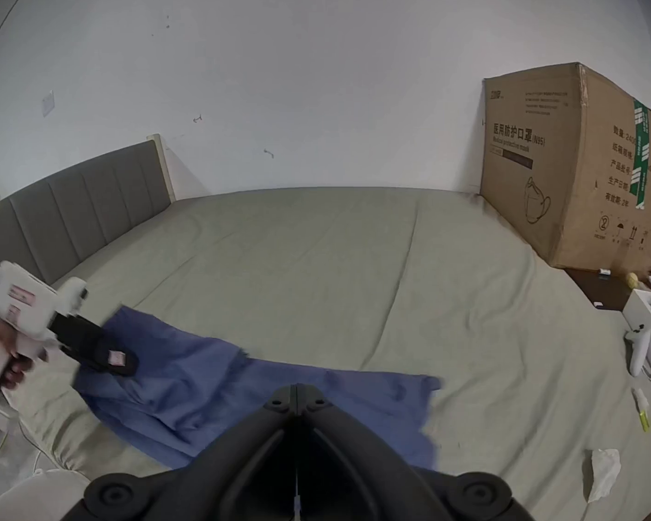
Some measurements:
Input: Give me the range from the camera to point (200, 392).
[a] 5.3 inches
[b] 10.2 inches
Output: [b]
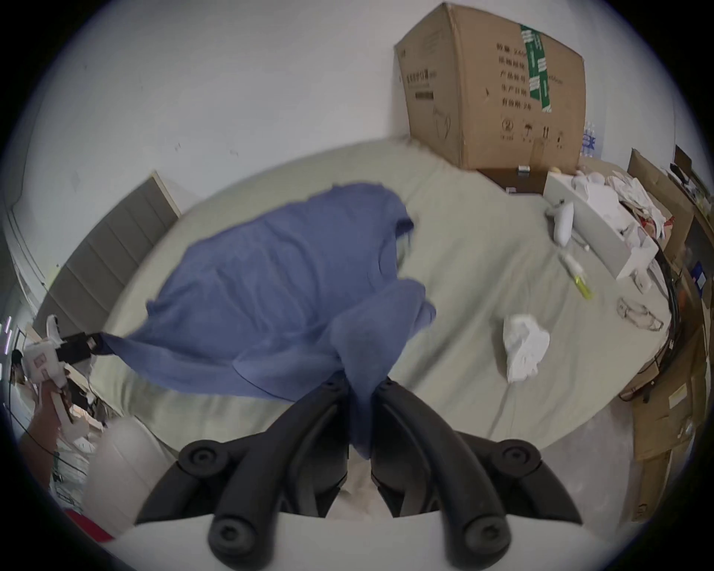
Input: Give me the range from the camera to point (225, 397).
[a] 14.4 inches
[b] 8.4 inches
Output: [b]
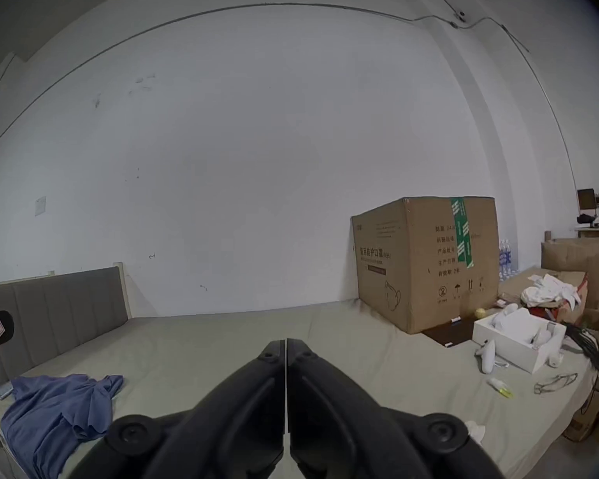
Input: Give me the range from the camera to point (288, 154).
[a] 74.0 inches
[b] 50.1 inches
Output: [b]
